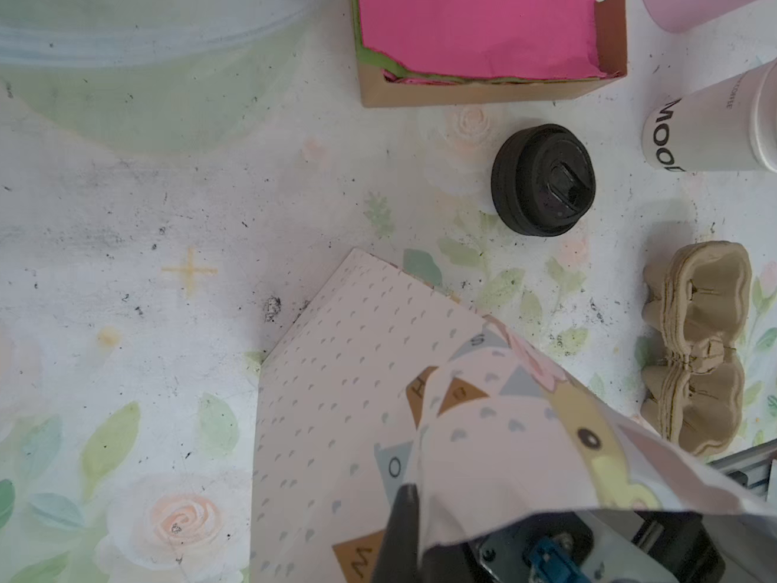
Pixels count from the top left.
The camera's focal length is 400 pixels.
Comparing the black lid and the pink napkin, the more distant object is the black lid.
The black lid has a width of 90 millimetres.
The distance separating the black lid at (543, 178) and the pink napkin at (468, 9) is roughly 130 millimetres.
